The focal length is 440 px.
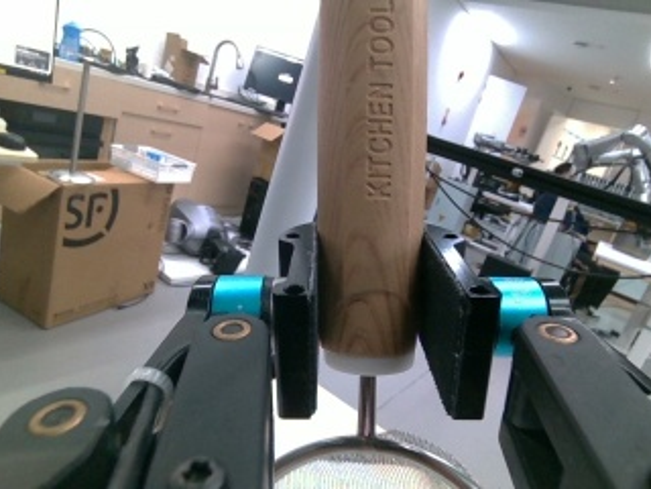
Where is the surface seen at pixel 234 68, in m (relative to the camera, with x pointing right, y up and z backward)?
(-0.680, 1.324, -3.315)

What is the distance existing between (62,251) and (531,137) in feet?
15.901

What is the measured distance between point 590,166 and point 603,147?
0.497 ft

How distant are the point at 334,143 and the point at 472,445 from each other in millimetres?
1785

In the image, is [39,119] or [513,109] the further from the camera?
[513,109]

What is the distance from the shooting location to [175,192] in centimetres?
282.7

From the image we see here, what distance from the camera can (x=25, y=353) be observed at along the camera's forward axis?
1381mm

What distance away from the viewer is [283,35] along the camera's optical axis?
3.626 m

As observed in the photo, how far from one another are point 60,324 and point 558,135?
502.5 centimetres

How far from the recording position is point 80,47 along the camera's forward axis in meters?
2.261

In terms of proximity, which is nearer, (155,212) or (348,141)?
(348,141)

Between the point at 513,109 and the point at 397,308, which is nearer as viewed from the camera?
the point at 397,308

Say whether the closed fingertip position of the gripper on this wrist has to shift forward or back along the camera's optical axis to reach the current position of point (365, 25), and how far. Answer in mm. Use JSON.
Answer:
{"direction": "back", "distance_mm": 17}

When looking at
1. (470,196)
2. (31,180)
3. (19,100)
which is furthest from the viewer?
(470,196)

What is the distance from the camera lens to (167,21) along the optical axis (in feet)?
9.310

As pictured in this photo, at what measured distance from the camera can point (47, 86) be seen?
2.071m

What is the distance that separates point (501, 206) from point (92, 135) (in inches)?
144.82

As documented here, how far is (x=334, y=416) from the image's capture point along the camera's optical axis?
0.573 meters

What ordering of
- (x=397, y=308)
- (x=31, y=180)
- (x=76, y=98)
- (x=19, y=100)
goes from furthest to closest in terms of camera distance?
(x=76, y=98) > (x=19, y=100) > (x=31, y=180) > (x=397, y=308)

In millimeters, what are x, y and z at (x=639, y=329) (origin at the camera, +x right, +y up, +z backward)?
(1880, -505, -2618)

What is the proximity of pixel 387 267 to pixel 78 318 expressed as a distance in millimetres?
1811

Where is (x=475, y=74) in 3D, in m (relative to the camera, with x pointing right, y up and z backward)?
(1.603, 1.821, -4.714)

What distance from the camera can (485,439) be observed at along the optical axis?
1681 mm

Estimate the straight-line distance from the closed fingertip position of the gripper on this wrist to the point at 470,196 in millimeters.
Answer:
4622

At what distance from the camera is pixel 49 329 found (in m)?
1.530

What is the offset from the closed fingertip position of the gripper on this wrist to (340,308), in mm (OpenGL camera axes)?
(-6, -6, 19)

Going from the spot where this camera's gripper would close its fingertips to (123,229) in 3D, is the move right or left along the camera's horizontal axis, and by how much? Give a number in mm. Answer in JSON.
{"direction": "left", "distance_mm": 770}
